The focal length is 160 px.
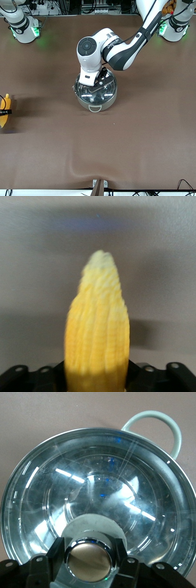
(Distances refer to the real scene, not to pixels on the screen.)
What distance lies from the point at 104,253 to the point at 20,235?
7.5 cm

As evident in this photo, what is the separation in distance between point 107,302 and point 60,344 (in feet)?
0.343

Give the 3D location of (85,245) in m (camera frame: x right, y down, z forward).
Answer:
(-0.010, -0.041, 0.134)

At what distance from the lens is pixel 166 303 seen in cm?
14.0

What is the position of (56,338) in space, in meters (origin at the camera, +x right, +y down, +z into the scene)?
(-0.046, 0.051, 0.182)

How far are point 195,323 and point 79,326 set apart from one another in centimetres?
11.0

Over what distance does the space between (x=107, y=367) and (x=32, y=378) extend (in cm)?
4.9

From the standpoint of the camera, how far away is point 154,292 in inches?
5.46

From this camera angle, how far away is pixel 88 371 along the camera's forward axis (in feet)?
0.320

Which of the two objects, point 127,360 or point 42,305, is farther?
point 42,305

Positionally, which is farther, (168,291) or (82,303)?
(168,291)

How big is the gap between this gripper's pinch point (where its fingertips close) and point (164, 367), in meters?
0.076

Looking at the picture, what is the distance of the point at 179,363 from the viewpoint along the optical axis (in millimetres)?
99

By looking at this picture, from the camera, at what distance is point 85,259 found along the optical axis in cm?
13.9

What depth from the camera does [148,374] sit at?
101 millimetres

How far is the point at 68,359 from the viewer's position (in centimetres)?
10.6

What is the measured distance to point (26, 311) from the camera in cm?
17.4

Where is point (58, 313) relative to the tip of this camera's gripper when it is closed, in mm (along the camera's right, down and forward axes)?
(-42, -40, 3)

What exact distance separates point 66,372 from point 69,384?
19mm

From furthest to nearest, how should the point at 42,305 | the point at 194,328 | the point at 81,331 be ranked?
the point at 42,305 → the point at 194,328 → the point at 81,331

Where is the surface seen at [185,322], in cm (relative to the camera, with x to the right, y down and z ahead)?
(8.3, 2.7, 14.3)

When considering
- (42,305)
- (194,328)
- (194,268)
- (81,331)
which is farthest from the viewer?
(42,305)

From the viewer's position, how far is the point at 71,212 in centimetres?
12.6

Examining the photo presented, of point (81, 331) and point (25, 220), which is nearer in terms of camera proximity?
point (81, 331)

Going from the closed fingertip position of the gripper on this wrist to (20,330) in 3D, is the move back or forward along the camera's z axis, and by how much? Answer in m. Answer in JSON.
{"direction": "forward", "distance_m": 0.023}

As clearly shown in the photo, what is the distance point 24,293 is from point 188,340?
6.77 inches

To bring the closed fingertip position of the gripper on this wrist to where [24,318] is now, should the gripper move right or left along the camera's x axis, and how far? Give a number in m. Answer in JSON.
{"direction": "left", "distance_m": 0.081}
